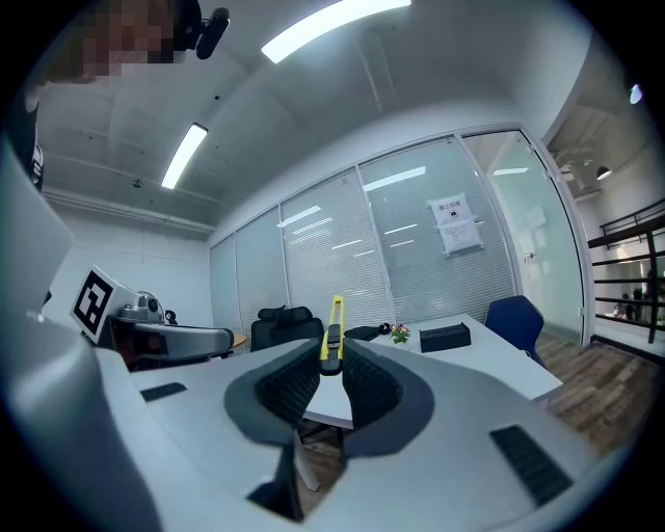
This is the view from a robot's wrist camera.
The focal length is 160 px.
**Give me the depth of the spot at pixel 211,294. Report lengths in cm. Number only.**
266

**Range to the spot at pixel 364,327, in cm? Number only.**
118

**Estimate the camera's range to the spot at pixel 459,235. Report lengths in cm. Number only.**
103

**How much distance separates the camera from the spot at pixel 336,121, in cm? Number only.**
165

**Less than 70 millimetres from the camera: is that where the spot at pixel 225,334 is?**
No.

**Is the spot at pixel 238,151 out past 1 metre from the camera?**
Yes.

